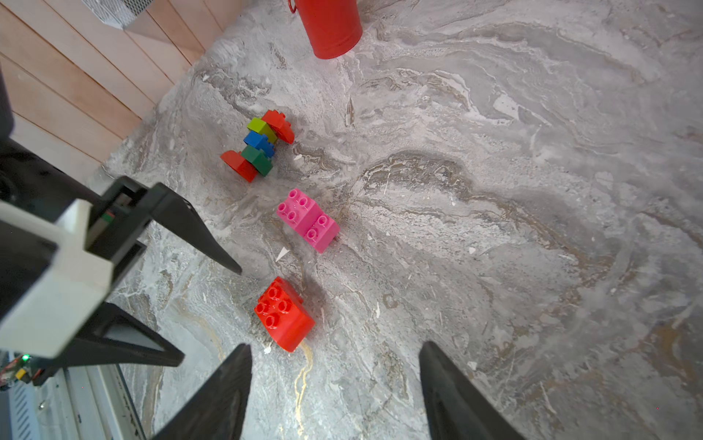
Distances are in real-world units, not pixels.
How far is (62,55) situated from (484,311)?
804 mm

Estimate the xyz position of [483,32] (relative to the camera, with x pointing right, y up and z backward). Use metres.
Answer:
(0.197, 0.231, -0.330)

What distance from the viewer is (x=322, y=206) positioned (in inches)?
11.93

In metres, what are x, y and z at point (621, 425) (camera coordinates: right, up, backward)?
(0.178, -0.122, -0.154)

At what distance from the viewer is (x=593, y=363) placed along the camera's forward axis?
16.9cm

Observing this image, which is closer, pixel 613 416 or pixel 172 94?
pixel 613 416

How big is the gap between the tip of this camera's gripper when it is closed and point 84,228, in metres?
0.117

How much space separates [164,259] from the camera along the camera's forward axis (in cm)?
36.1

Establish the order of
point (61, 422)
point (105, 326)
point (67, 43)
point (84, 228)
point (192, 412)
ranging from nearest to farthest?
point (192, 412)
point (84, 228)
point (105, 326)
point (61, 422)
point (67, 43)

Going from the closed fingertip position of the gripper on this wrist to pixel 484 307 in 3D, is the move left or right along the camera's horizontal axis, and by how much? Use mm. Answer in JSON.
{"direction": "right", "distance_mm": 121}

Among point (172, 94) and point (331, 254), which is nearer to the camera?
point (331, 254)

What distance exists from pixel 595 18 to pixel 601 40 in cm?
3.6

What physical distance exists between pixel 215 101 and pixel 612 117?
596 millimetres

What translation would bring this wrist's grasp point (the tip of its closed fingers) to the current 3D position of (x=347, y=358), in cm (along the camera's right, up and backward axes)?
(0.8, -6.9, -12.8)

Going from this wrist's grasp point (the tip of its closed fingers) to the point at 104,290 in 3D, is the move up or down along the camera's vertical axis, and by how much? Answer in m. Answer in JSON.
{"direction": "up", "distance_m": 0.022}

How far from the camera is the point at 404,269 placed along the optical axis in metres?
0.239

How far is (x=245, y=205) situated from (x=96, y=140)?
49.6 cm

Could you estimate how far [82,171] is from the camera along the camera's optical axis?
567 millimetres

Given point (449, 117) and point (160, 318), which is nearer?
point (449, 117)

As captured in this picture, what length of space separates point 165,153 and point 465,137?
1.739 feet

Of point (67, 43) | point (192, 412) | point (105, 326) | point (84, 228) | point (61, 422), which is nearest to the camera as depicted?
point (192, 412)

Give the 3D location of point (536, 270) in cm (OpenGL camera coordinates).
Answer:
(16.4, -4.1, -20.1)

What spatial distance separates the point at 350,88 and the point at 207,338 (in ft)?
1.209

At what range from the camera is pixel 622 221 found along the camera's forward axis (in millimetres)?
195

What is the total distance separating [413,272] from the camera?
0.769 ft

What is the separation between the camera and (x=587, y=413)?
6.33 inches

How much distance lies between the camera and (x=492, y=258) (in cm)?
21.6
